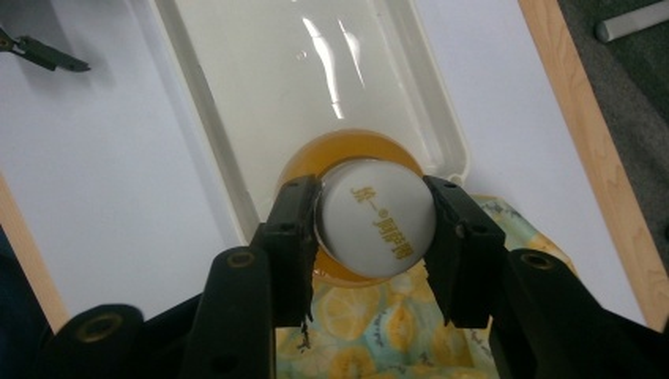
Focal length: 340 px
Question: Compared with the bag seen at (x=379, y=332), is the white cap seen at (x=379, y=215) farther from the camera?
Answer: No

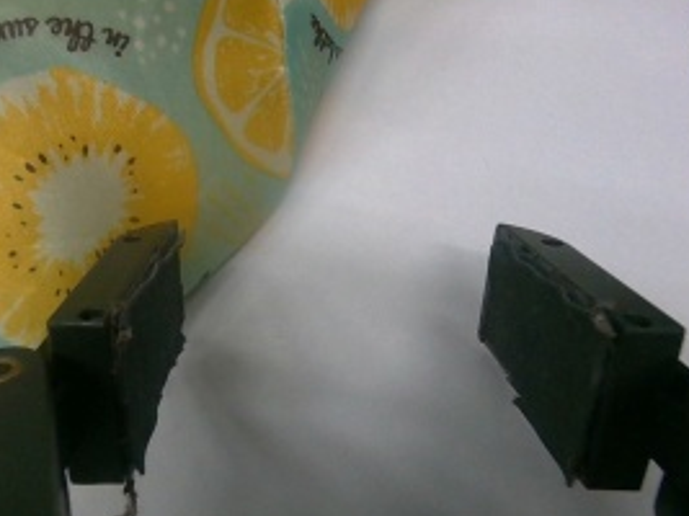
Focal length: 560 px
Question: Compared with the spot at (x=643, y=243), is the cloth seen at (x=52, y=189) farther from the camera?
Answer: No

